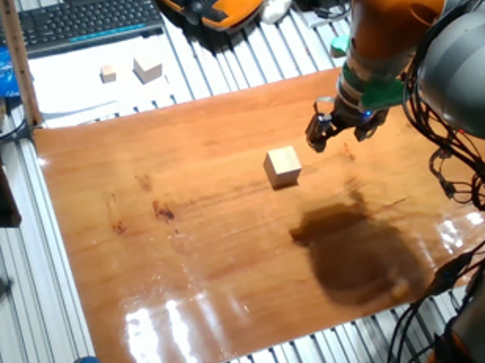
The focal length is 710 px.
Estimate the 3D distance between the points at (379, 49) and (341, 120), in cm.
22.7
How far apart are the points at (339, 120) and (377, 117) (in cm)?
10.4
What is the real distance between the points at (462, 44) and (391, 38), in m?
0.16
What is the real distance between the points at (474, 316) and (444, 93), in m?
0.29
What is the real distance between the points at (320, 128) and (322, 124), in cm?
1.0
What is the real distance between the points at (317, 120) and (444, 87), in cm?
39.2
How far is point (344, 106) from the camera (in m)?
1.20
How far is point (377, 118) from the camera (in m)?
1.31
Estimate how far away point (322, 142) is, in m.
1.29
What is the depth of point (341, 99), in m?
1.20
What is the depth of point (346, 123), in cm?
124.8
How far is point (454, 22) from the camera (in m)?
0.88
